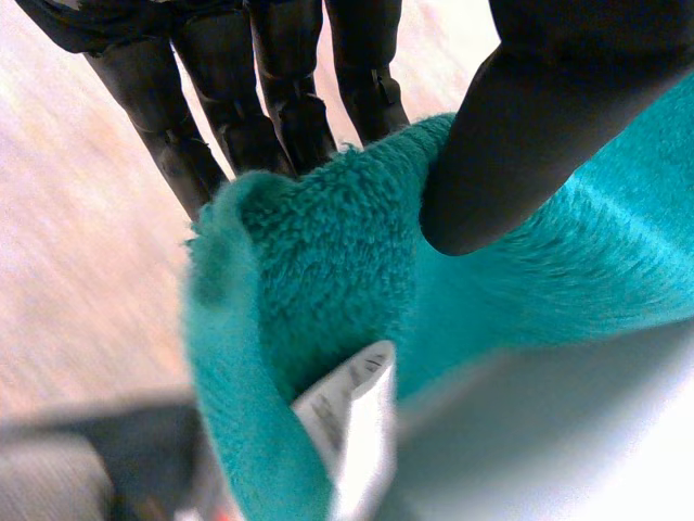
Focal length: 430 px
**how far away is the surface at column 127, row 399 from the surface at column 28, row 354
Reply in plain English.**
About 4.5 inches.

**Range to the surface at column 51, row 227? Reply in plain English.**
Roughly 17.4 inches from the viewpoint.

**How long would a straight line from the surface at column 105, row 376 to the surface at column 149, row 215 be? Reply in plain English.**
Roughly 7.6 inches.

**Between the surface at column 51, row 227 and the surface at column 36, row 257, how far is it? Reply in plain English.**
That's roughly 1.4 inches.

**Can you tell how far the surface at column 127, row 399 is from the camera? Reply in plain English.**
Depth: 19.4 inches.

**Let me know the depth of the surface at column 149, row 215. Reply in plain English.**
Around 18.7 inches.

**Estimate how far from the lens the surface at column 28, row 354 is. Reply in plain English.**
18.0 inches or so.

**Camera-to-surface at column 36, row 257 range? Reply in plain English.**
Its depth is about 17.4 inches.

